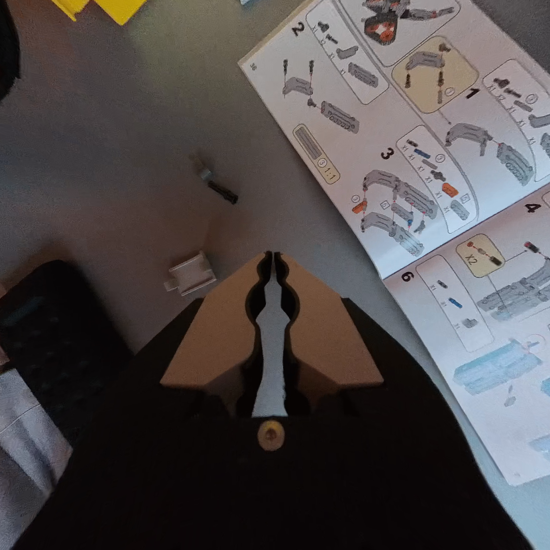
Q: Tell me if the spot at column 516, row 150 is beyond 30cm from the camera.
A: No.
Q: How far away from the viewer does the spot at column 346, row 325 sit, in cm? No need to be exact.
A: Looks like 8cm.
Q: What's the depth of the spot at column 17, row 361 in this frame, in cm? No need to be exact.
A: Close to 20cm.
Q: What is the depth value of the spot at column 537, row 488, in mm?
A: Roughly 170mm.
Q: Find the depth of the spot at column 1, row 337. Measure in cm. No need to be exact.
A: Estimated at 20cm.
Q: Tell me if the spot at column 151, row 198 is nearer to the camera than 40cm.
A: Yes.
